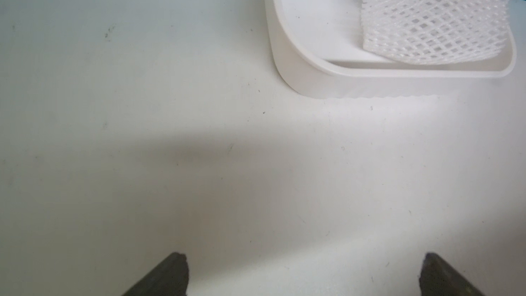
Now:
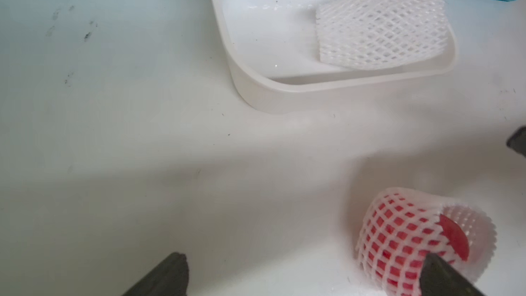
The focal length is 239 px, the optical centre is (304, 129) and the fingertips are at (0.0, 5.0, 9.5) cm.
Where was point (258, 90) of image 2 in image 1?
[301, 67]
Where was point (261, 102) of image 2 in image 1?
[300, 82]
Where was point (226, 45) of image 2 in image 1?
[278, 13]
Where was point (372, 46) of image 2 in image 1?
[423, 37]
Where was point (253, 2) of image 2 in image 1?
out of view
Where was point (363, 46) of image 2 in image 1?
[414, 36]
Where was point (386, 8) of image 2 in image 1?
out of view
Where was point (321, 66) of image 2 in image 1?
[363, 53]
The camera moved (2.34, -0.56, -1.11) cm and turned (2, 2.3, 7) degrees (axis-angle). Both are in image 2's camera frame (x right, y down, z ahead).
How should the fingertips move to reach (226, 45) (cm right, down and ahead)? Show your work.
Same point in image 1: (278, 13)
Lens distortion: small
Without the rotation = (278, 13) rotated by (-2, -2.3, -7) degrees = (255, 27)
Shift in x = 255 − 226 = 29 px
Pixels from centre = 255 − 304 = -49 px
Depth = (focal length × move right − pixels from centre × move ahead) / shift = (239 × 2.34 − (-49) × (-1.11)) / 29 = (559.26 − 54.39) / 29 = 504.87 / 29 = 17.4 cm
Right of the camera ≈ -5.7 cm
Down from the camera ≈ -5.7 cm
From the fingertips = (right, down, depth) − fingertips = (-5.7, -5.7, 17.4) − (0.0, 5.0, 9.5) = (-5.7, -10.7, 7.9) cm
Would the fingertips close on that exact spot? no
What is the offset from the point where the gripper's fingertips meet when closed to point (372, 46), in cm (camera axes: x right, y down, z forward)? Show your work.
Same point in image 1: (423, 37)
Lens distortion: small
Without the rotation = (423, 37) rotated by (-2, -2.3, -7) degrees = (399, 35)
Shift in x = 399 − 372 = 27 px
Pixels from centre = 399 − 304 = 95 px
Depth = (focal length × move right − pixels from centre × move ahead) / shift = (239 × 2.34 − 95 × (-1.11)) / 27 = (559.26 − (-105.45)) / 27 = 664.71 / 27 = 24.6 cm
Right of the camera ≈ 7.0 cm
Down from the camera ≈ -8.0 cm
From the fingertips = (right, down, depth) − fingertips = (7.0, -8.0, 24.6) − (0.0, 5.0, 9.5) = (7.0, -13.0, 15.1) cm
Would the fingertips close on that exact spot? no
